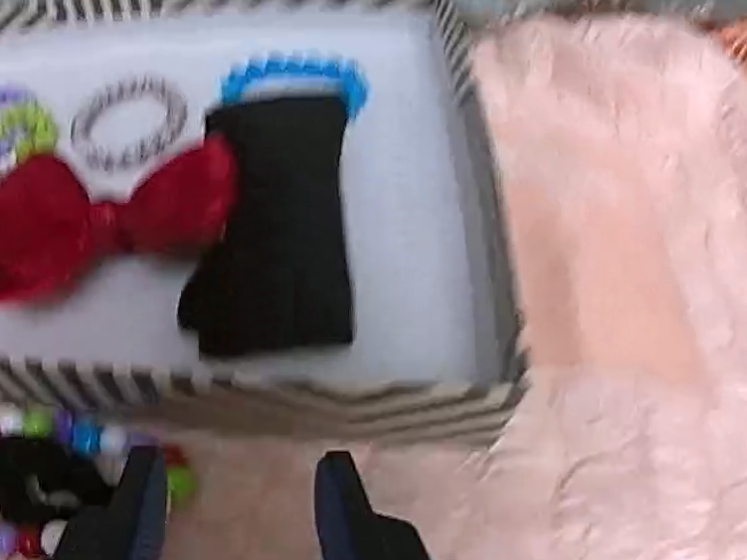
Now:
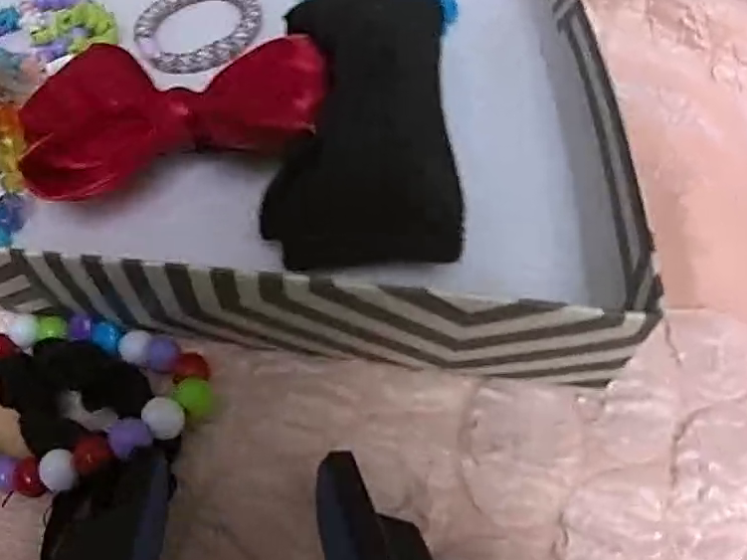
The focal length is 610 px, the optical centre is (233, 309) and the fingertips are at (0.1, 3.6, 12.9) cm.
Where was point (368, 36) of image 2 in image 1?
[275, 140]
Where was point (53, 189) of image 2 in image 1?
[0, 293]
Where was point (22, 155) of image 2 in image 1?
out of view
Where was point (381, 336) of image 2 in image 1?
[283, 417]
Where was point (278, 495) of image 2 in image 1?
[210, 556]
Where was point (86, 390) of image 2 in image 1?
[41, 476]
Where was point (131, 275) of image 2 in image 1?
[67, 376]
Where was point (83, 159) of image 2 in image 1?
[25, 266]
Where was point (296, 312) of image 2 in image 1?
[208, 402]
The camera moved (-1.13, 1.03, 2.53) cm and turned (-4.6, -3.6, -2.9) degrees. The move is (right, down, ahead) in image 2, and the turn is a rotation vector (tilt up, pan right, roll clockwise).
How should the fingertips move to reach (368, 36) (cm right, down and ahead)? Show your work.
Same point in image 1: (275, 140)
Lens distortion: too large to triangulate
Depth ≈ 16.6 cm
Right of the camera ≈ 4.0 cm
Down from the camera ≈ -8.2 cm
From the fingertips = (right, down, depth) - fingertips = (4.0, -8.2, 16.6) - (0.1, 3.6, 12.9) = (3.9, -11.8, 3.7) cm
Is that point where the fingertips would close? no
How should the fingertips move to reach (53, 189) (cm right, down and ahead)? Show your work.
Same point in image 1: (0, 293)
Lens distortion: too large to triangulate
Depth ≈ 16.8 cm
Right of the camera ≈ -5.2 cm
Down from the camera ≈ -3.5 cm
From the fingertips = (right, down, depth) - fingertips = (-5.2, -3.5, 16.8) - (0.1, 3.6, 12.9) = (-5.3, -7.1, 3.9) cm
Is that point where the fingertips would close? no
